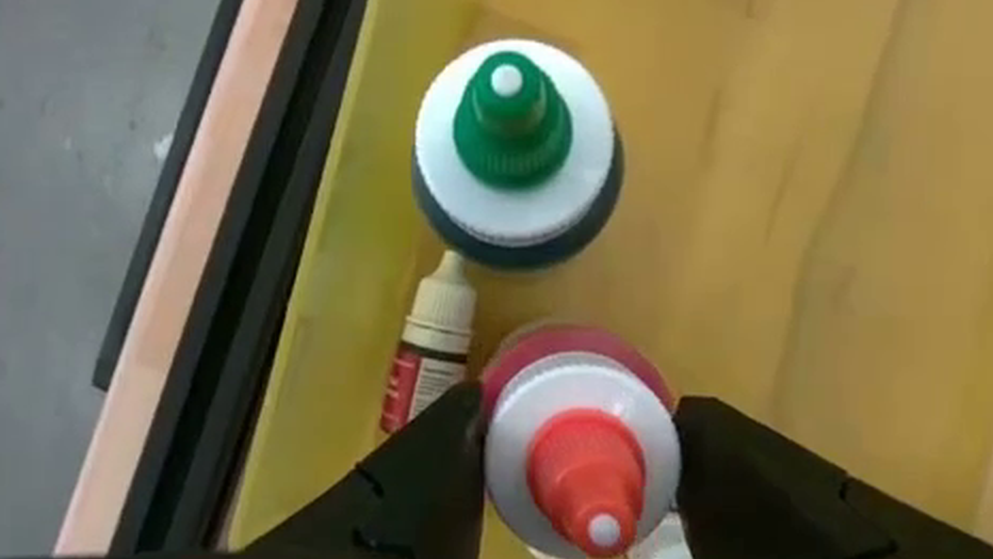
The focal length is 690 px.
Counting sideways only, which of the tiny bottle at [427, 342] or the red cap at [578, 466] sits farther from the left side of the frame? the red cap
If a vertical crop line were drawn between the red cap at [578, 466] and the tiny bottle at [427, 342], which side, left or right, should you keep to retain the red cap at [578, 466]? right
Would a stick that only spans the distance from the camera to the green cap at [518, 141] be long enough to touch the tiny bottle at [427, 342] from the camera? no
